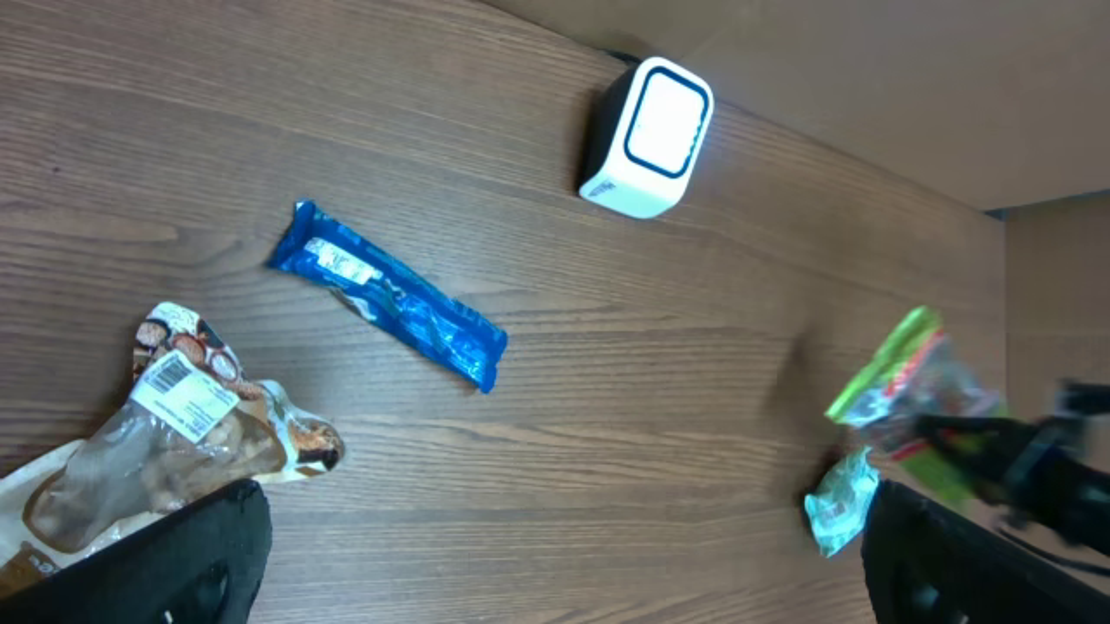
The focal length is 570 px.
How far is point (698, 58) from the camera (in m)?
0.577
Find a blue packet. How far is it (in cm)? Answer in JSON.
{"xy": [325, 253], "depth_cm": 39.8}
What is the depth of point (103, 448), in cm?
32.6
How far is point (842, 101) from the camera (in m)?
0.629
